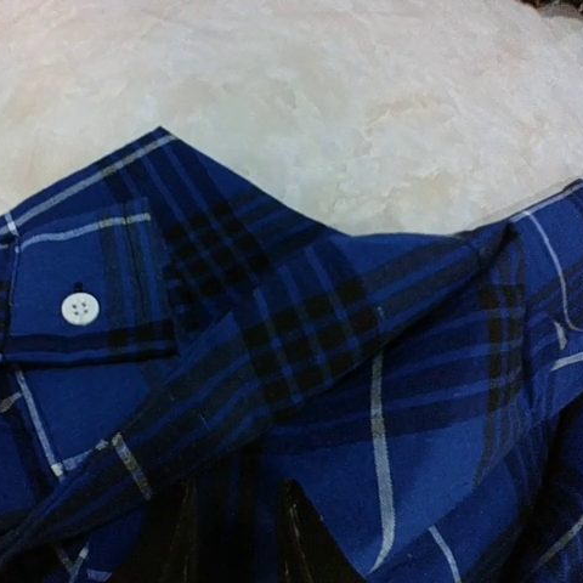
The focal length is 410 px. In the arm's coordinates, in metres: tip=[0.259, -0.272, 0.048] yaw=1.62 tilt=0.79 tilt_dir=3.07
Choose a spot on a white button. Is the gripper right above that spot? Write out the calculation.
White button: at (80, 309)
Spot straight below the gripper: (228, 489)
Gap right in the image ≈ -0.047 m
Gap up in the image ≈ 0.054 m
Image right, in the arm's axes = (cos(yaw), sin(yaw)) = (cos(1.62), sin(1.62)) = (-0.049, 0.999)
Image up, in the arm's axes = (-sin(yaw), cos(yaw)) = (-0.999, -0.049)
Move = gap right × image right + gap up × image up = -0.047 × (-0.049, 0.999) + 0.054 × (-0.999, -0.049) = (-0.052, -0.050) m
New position = tip + move = (0.259, -0.272) + (-0.052, -0.050) = (0.207, -0.322) m
Length of the move = √((-0.052)² + (-0.050)²) = 0.072 m
Lined up (within 0.02 m)? 0.072 ≥ 0.02, so no
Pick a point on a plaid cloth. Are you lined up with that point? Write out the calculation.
Plaid cloth: at (430, 381)
Spot straight below the gripper: (228, 489)
Gap right in the image ≈ 0.057 m
Gap up in the image ≈ 0.029 m
Image right, in the arm's axes = (cos(yaw), sin(yaw)) = (cos(1.62), sin(1.62)) = (-0.049, 0.999)
Image up, in the arm's axes = (-sin(yaw), cos(yaw)) = (-0.999, -0.049)
Move = gap right × image right + gap up × image up = 0.057 × (-0.049, 0.999) + 0.029 × (-0.999, -0.049) = (-0.032, 0.056) m
New position = tip + move = (0.259, -0.272) + (-0.032, 0.056) = (0.227, -0.216) m
Length of the move = √((-0.032)² + 0.056²) = 0.064 m
Lined up (within 0.02 m)? 0.064 ≥ 0.02, so no
